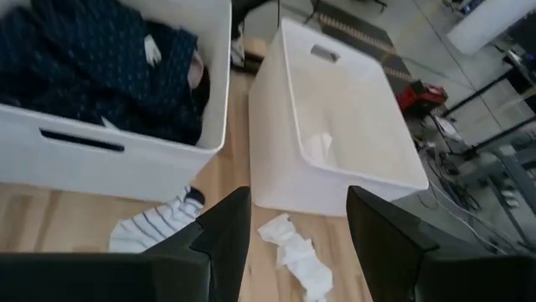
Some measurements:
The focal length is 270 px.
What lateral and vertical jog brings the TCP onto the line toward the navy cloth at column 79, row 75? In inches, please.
left by 9.6 inches / up by 1.1 inches
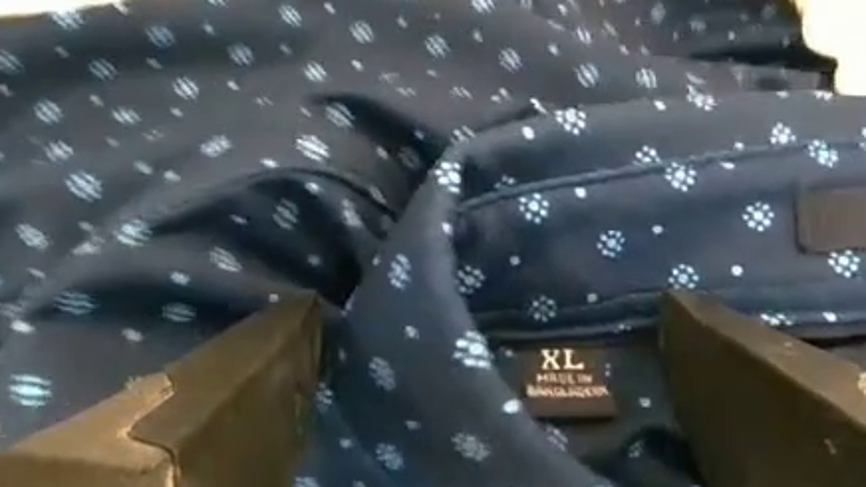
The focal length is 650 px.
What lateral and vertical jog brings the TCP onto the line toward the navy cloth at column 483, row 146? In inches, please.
left by 0.1 inches / up by 1.1 inches
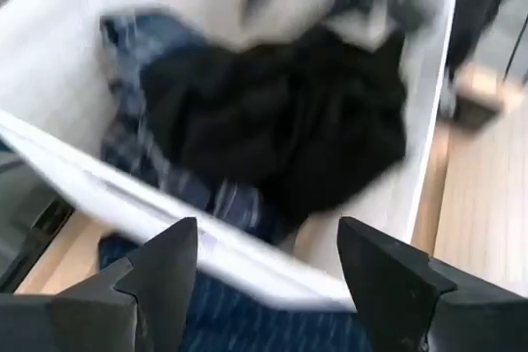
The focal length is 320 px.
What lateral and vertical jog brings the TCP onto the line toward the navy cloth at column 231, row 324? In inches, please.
left by 0.6 inches / down by 6.8 inches
